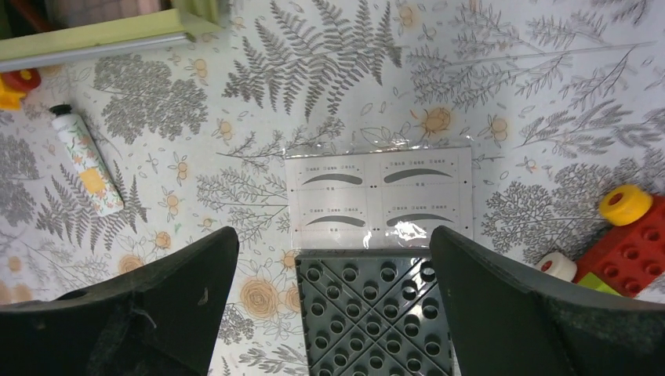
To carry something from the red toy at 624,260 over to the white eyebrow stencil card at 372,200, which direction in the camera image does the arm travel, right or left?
Left.

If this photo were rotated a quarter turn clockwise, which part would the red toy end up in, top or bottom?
Bottom.

